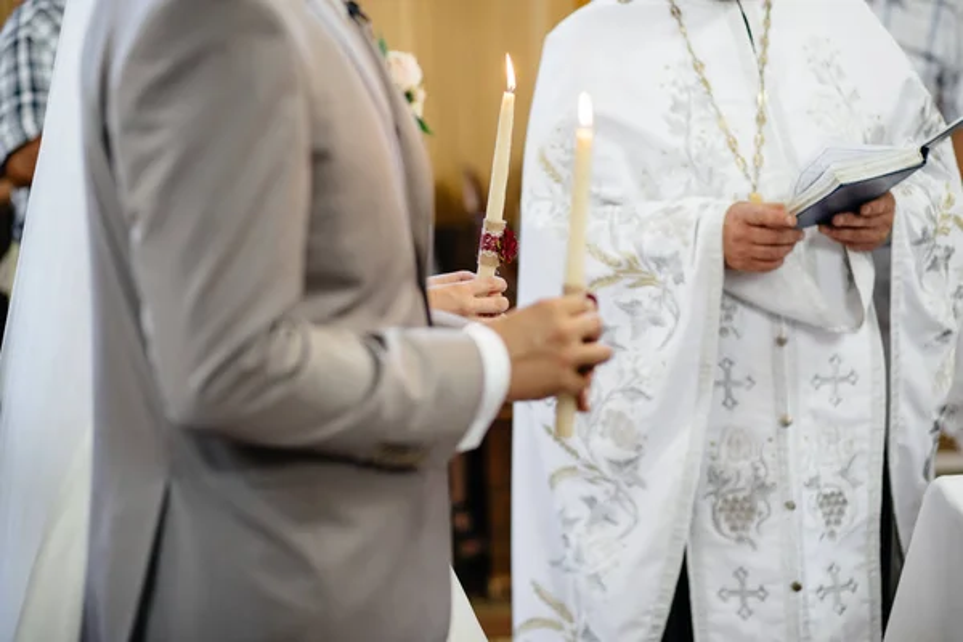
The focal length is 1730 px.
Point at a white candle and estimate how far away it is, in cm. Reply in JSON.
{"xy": [578, 235], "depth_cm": 133.3}
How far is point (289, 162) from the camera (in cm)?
127.2
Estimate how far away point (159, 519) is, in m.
1.375
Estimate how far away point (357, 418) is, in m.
1.306
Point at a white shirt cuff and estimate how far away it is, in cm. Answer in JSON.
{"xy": [491, 382], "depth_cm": 135.2}
